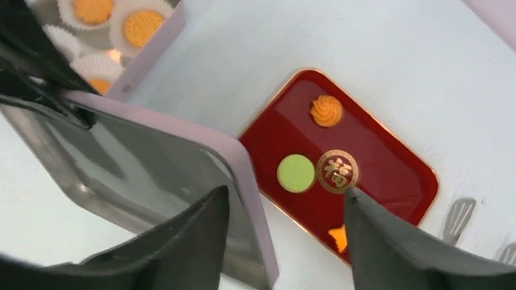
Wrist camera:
Prompt: With 12 o'clock as straight ahead, which is closer to the direction of the gold emblem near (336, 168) for a viewer at the camera looking where it looks: 3 o'clock or 9 o'clock?
Response: 3 o'clock

Prompt: From the wrist camera's view, on which side of the gripper, right or left, could another object sit while sharing the gold emblem's side?
Response: right

Prompt: Hit the red tray near (387, 171) sideways toward the farthest side edge of the frame. Which way is that, left or right?
Response: left

Prompt: Which side of the gripper, from the camera's view, would an incorrect description put the orange swirl on, left or right?
Response: left

